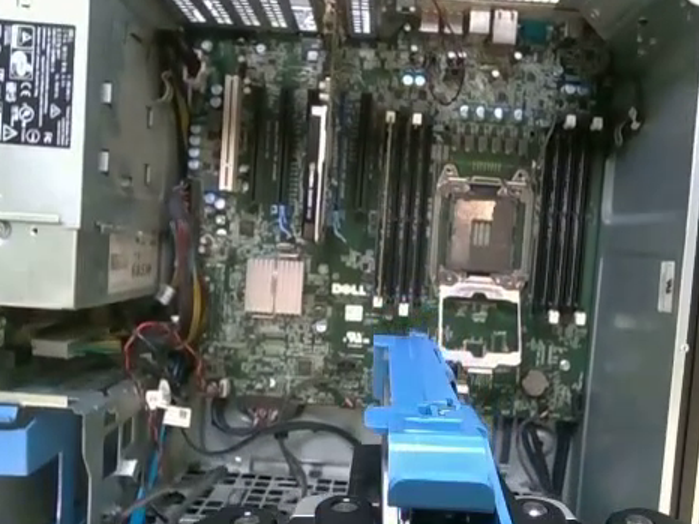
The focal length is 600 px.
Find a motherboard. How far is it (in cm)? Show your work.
Location: (401, 185)
Edges: (202, 207), (597, 221)
Size in the image = sqrt((597 - 202)^2 + (221 - 207)^2) = 395 px
Real size ≈ 30.8 cm
Depth = focal length * real size / size in the image = 600 * 30.8 / 395 = 46.8 cm
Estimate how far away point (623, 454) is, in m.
0.40
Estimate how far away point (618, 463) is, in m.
0.41
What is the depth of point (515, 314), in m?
0.47
